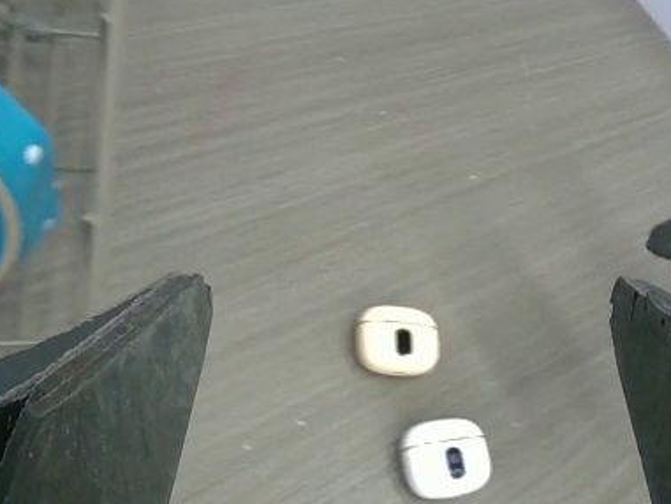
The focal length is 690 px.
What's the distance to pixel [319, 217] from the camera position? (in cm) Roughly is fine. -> It's 50 cm away.
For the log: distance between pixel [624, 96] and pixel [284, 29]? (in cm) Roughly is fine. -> About 35 cm, straight-line.
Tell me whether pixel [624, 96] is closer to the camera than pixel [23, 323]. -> No.
